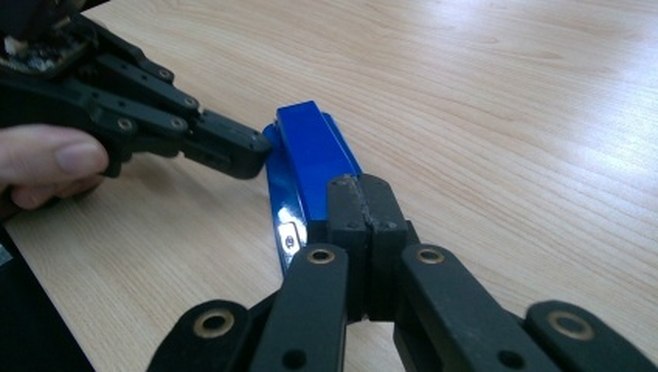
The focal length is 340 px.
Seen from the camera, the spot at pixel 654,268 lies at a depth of 15.4 cm.
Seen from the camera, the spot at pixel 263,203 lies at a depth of 19.5 cm.
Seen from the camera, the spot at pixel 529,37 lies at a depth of 28.7 cm.
